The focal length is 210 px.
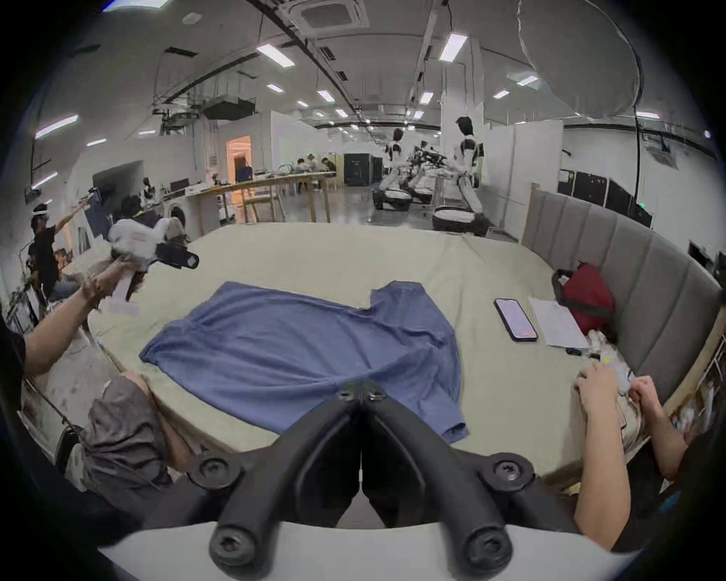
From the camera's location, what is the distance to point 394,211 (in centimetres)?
379.5

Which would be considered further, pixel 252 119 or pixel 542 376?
pixel 252 119

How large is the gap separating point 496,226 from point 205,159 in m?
8.66

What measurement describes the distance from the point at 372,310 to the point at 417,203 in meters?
4.72

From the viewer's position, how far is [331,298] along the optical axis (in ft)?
1.77

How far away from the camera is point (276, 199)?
3045mm

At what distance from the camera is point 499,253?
84.9 centimetres

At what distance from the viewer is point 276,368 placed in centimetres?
34.4

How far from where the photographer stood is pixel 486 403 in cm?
28.5

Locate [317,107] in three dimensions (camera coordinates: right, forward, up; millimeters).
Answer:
(-1697, 5991, 6884)

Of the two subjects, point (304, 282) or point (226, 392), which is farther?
point (304, 282)

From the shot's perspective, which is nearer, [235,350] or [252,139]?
[235,350]

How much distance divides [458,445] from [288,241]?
38.26 inches

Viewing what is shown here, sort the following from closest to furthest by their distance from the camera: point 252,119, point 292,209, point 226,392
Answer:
point 226,392
point 292,209
point 252,119

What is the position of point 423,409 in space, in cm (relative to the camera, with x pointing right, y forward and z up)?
(8.9, 27.9, -17.5)

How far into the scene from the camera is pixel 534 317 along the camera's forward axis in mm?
454

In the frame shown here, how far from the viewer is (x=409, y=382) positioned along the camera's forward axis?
0.32 metres

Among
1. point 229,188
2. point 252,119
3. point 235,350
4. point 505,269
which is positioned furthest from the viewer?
point 252,119

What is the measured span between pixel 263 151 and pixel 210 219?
4971 millimetres

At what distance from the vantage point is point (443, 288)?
1.945 ft

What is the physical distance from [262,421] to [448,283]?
583 mm

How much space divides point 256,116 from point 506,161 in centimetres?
722.3

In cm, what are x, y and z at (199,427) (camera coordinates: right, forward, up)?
(-25.8, 22.5, -21.5)
